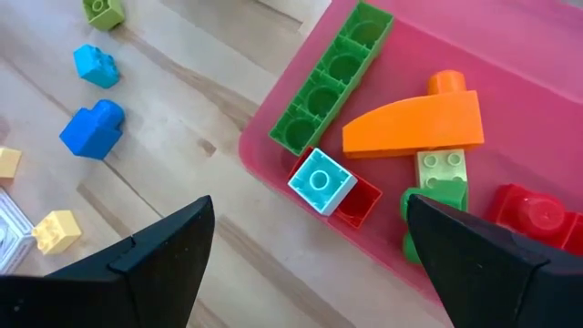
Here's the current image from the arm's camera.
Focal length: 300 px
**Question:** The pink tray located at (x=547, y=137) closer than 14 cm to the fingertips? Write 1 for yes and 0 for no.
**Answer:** 0

